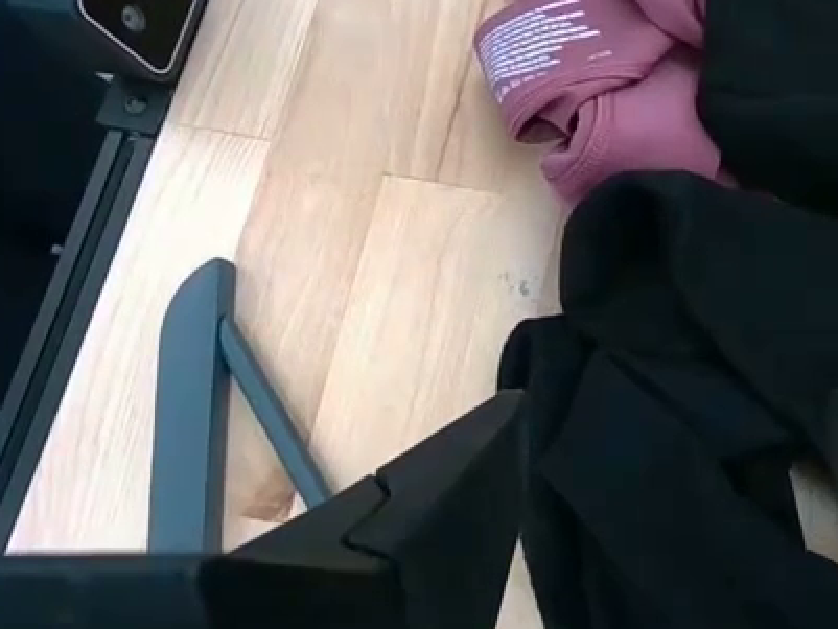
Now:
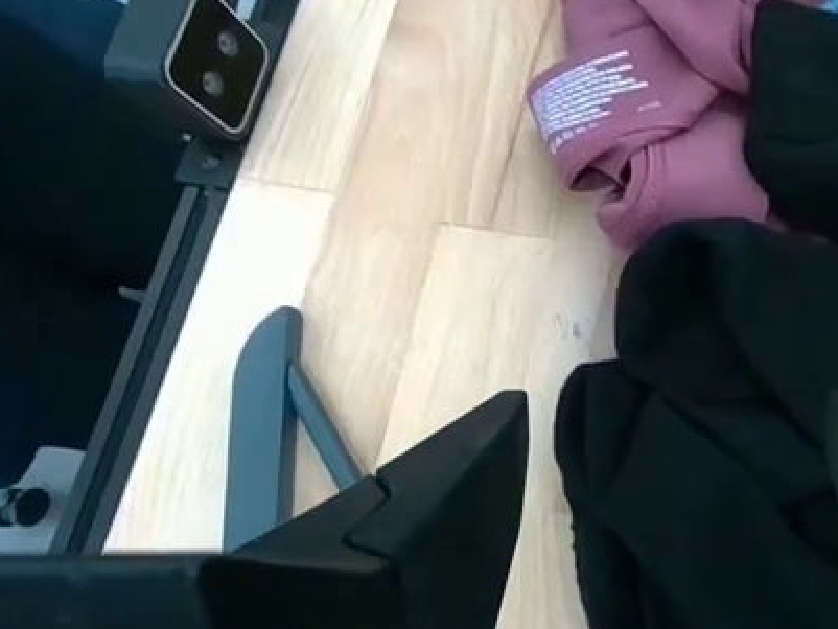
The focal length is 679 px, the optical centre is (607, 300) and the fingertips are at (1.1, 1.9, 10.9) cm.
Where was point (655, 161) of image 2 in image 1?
[604, 112]
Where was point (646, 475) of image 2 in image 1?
[588, 431]
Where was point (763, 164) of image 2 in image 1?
[715, 117]
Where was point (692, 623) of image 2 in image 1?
[633, 580]
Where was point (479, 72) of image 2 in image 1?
[426, 17]
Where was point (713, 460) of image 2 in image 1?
[657, 417]
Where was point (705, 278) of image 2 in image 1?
[653, 234]
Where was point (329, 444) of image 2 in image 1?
[264, 402]
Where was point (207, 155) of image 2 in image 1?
[132, 98]
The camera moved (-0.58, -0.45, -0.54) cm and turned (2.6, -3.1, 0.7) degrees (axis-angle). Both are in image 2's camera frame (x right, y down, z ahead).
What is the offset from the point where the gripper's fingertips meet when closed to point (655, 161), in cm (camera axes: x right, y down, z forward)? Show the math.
Match in image 1: (604, 112)
Lens distortion: small
Corrected for the turn = (604, 112) rotated by (-2.6, 3.1, -0.7) degrees = (639, 144)
Parallax in y = 144 - 161 = -17 px
Pixels from centre = 144 - 300 = -156 px
Depth = (focal length * move down - pixels from centre * move ahead) / parallax = (679 * (-0.45) - (-156) * (-0.54)) / (-17) = (-305.55 - 84.24) / (-17) = -389.79 / (-17) = 22.9 cm
Right of the camera = (x - centre x) * depth / focal length = (655 - 607) * 22.9 / 679 = 1.6 cm
Down from the camera = (y - centre y) * depth / focal length = (161 - 300) * 22.9 / 679 = -4.7 cm
Offset = (right, down, depth) - fingertips = (1.6, -4.7, 22.9) - (1.1, 1.9, 10.9) = (0.5, -6.6, 12.0) cm
Between the fingers? no
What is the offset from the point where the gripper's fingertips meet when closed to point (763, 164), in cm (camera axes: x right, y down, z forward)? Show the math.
Match in image 1: (715, 117)
Lens distortion: small
Corrected for the turn = (715, 117) rotated by (-2.6, 3.1, -0.7) degrees = (750, 147)
Parallax in y = 147 - 164 = -17 px
Pixels from centre = 147 - 300 = -153 px
Depth = (focal length * move down - pixels from centre * move ahead) / parallax = (679 * (-0.45) - (-153) * (-0.54)) / (-17) = (-305.55 - 82.62) / (-17) = -388.17 / (-17) = 22.8 cm
Right of the camera = (x - centre x) * depth / focal length = (763 - 607) * 22.8 / 679 = 5.2 cm
Down from the camera = (y - centre y) * depth / focal length = (164 - 300) * 22.8 / 679 = -4.6 cm
Offset = (right, down, depth) - fingertips = (5.2, -4.6, 22.8) - (1.1, 1.9, 10.9) = (4.1, -6.5, 11.9) cm
Between the fingers? no
